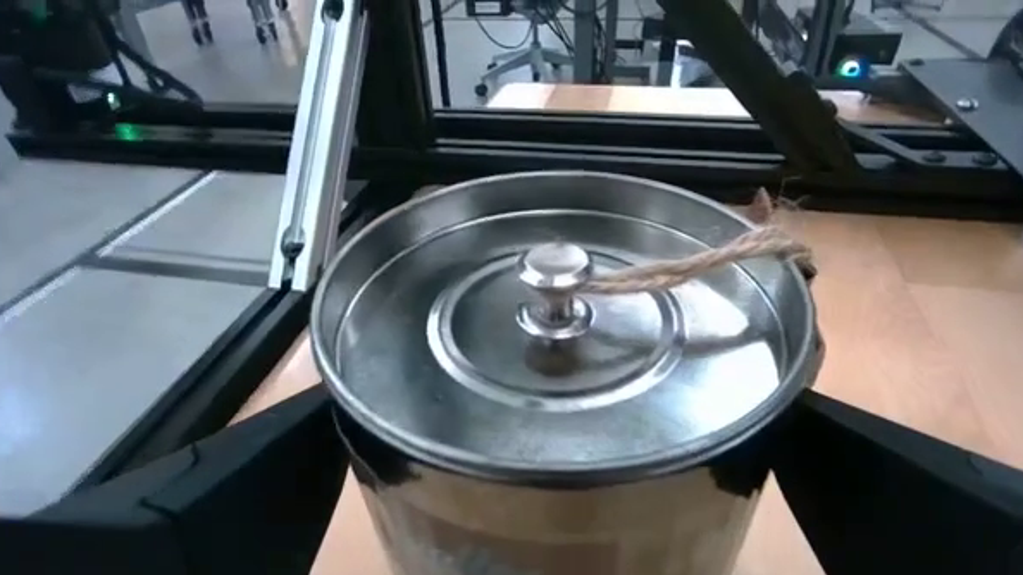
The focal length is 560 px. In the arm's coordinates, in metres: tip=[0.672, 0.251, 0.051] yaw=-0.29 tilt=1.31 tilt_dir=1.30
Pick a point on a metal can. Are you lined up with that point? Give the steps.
Metal can: at (555, 419)
Spot straight below the gripper: (566, 401)
Offset right in the image ≈ -0.003 m
Offset up in the image ≈ -0.022 m
Image right, in the arm's axes = (cos(yaw), sin(yaw)) = (cos(-0.29), sin(-0.29)) = (0.958, -0.286)
Image up, in the arm's axes = (-sin(yaw), cos(yaw)) = (0.286, 0.958)
Move = offset right · image right + offset up · image up = -0.003 · (0.958, -0.286) + (-0.022) · (0.286, 0.958) = (-0.009, -0.020) m
Target = tip + move = (0.672, 0.251) + (-0.009, -0.020) = (0.663, 0.231) m
Length of the move = √((-0.009)² + (-0.020)²) = 0.022 m
Lined up (within 0.02 m)? 0.022 ≥ 0.02, so no
